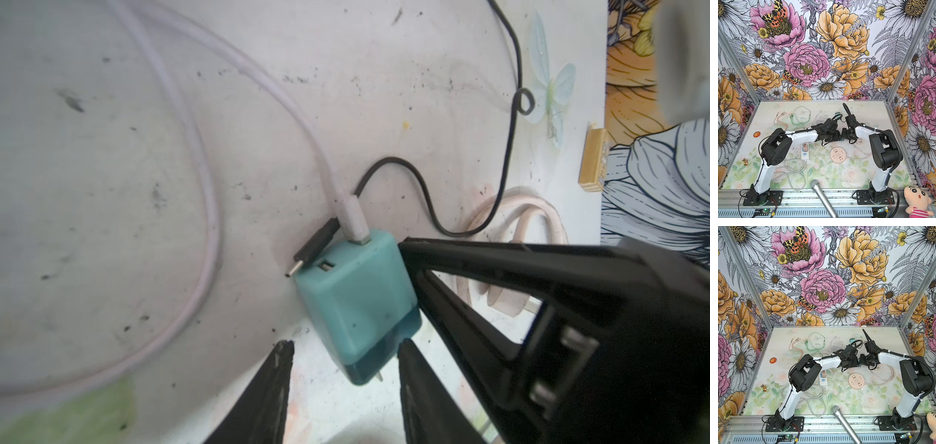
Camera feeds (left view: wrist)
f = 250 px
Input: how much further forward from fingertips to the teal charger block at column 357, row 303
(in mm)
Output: 7mm
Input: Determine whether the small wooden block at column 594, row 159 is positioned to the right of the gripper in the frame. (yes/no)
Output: Yes
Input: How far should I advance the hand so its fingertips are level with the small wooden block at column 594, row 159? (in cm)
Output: 20.4cm
